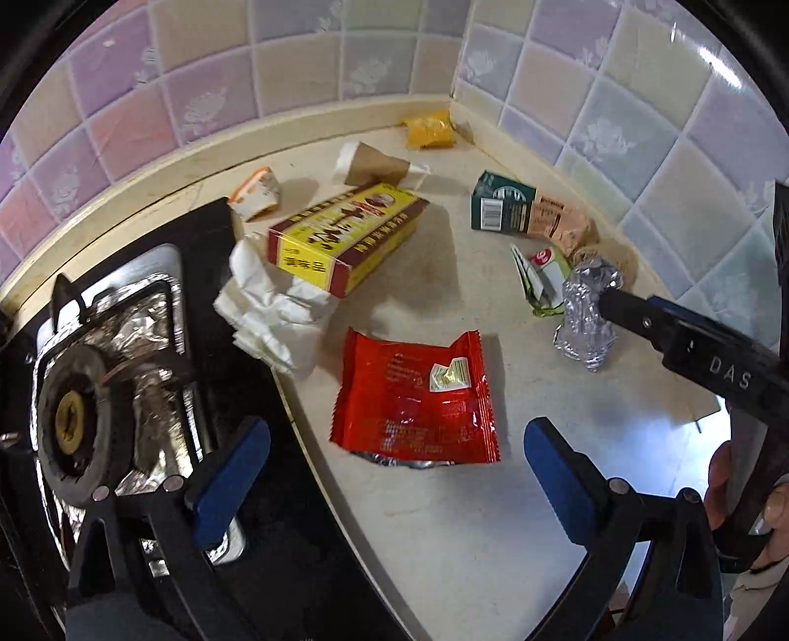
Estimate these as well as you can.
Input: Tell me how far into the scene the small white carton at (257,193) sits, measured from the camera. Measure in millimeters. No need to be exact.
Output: The small white carton at (257,193) sits about 206 mm away.
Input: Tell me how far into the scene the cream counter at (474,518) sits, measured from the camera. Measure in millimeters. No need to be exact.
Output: The cream counter at (474,518) sits about 148 mm away.
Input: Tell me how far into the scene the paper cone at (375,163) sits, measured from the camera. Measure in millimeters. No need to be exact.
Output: The paper cone at (375,163) sits about 224 mm away.
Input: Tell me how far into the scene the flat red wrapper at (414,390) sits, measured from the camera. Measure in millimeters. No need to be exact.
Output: The flat red wrapper at (414,390) sits about 174 mm away.
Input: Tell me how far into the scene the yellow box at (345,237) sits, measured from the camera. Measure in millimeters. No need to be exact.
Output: The yellow box at (345,237) sits about 161 mm away.
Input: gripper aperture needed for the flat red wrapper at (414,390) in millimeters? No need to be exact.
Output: Around 90 mm, I'd say.
